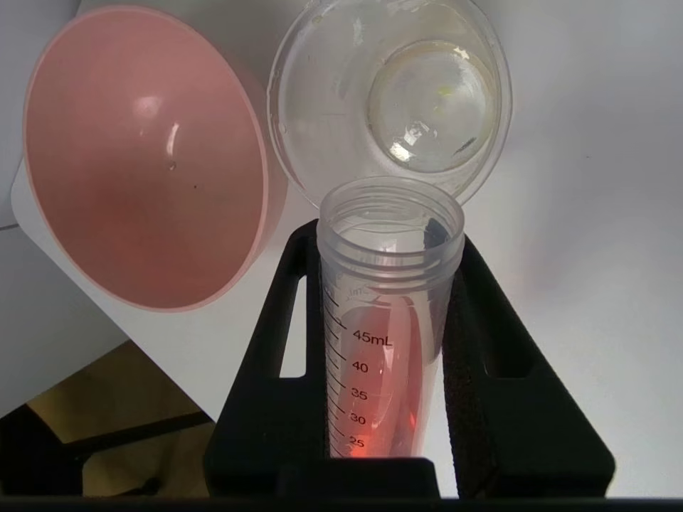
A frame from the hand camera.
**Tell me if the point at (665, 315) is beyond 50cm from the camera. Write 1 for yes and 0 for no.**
0

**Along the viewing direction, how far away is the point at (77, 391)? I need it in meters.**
1.632m.

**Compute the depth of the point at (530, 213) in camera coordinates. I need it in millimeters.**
243mm.

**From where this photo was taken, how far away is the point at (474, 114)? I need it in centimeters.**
23.7cm.

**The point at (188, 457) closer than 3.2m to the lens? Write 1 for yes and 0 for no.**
1

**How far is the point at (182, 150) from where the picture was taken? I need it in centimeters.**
29.2cm.

